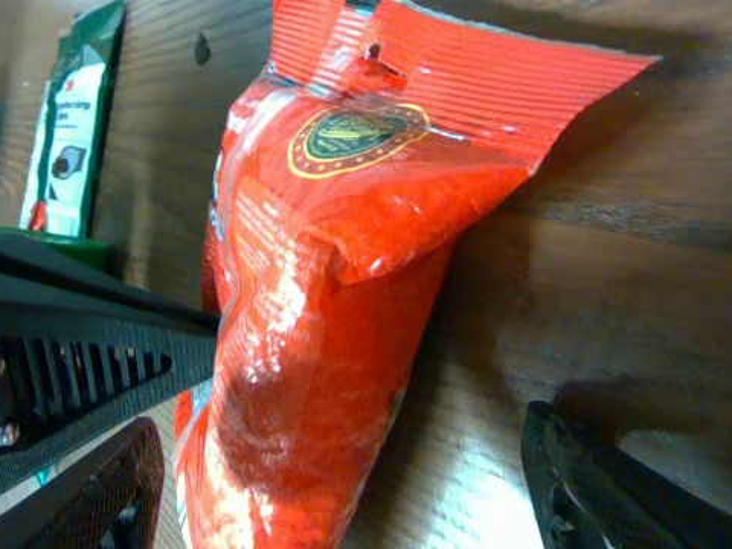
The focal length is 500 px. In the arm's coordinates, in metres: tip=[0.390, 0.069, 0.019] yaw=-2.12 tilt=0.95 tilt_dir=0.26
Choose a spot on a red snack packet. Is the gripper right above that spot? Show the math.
Red snack packet: at (403, 113)
Spot straight below the gripper: (341, 451)
Error right in the image ≈ 0.013 m
Error up in the image ≈ 0.069 m
Image right, in the arm's axes = (cos(yaw), sin(yaw)) = (cos(-2.12), sin(-2.12)) = (-0.522, -0.853)
Image up, in the arm's axes = (-sin(yaw), cos(yaw)) = (0.853, -0.522)
Move = error right × image right + error up × image up = 0.013 × (-0.522, -0.853) + 0.069 × (0.853, -0.522) = (0.052, -0.047) m
Goal = tip + move = (0.390, 0.069) + (0.052, -0.047) = (0.442, 0.022) m
Distance to move = √(0.052² + (-0.047)²) = 0.070 m
Lined up (within 0.02 m)? 0.070 ≥ 0.02, so no
